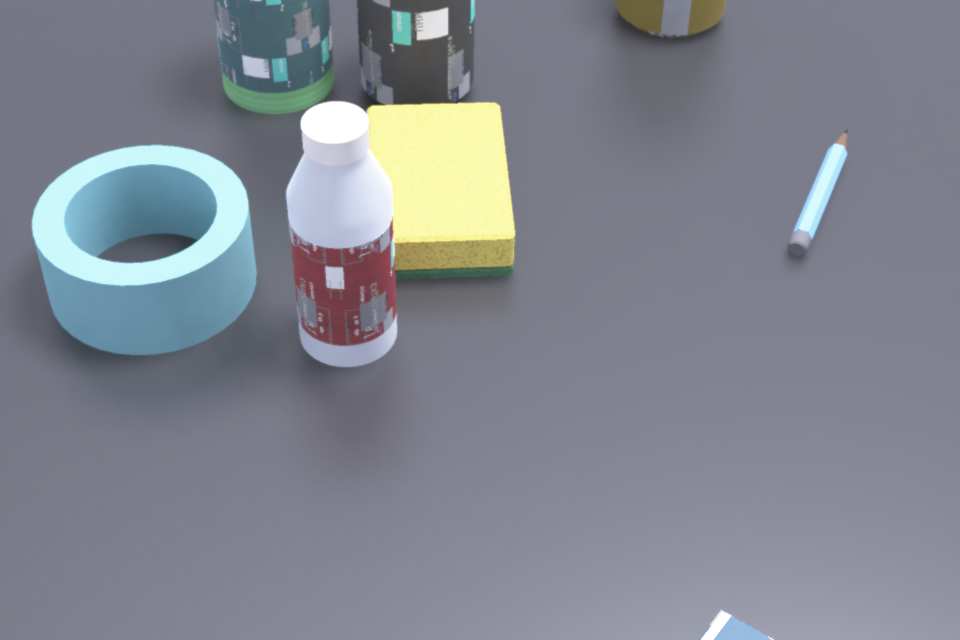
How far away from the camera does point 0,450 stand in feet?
2.419

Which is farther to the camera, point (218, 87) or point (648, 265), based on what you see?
point (218, 87)

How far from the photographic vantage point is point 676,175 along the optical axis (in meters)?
0.888

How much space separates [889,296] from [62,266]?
420mm

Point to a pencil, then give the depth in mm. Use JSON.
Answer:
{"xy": [818, 197], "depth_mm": 860}

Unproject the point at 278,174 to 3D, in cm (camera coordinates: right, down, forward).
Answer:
(-11.3, -8.2, 88.4)

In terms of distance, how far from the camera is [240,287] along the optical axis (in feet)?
2.607

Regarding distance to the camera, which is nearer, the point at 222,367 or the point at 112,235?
the point at 222,367

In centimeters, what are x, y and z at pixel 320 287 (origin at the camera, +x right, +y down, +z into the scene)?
(-7.5, -1.5, 74.3)

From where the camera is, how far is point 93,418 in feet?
2.468

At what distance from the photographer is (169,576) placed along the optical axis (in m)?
0.688

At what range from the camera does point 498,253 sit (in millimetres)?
814

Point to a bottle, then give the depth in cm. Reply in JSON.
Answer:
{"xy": [342, 240], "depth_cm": 72.0}

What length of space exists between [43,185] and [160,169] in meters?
0.097

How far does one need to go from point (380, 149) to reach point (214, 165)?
3.70 inches

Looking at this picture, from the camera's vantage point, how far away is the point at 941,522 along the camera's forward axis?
2.344ft

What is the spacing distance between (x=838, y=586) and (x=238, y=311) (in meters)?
0.326

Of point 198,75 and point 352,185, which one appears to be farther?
point 198,75

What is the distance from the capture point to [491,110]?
881 millimetres
